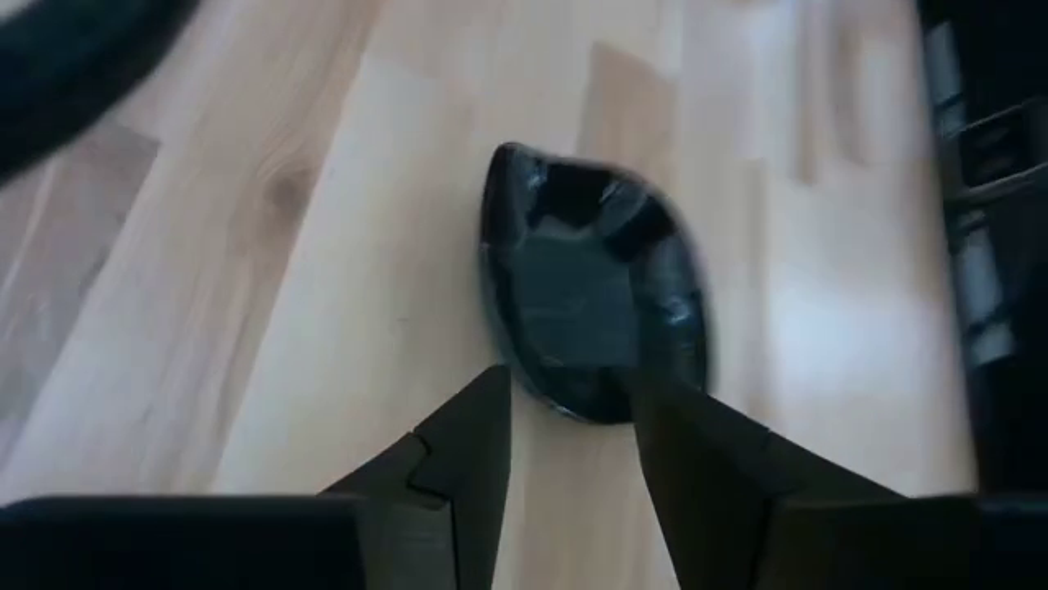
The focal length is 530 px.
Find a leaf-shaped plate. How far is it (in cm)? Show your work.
Position in the image: (598, 304)
Opposite edges: (595, 163), (595, 422)
Size in the image = 422 - 163 = 259 px
True size ~ 8.3 cm
Distance from the camera = focal length * true size / size in the image = 530 * 8.3 / 259 = 17.0 cm
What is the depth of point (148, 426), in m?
0.14
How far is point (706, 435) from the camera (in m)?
0.07
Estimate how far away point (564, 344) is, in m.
0.17
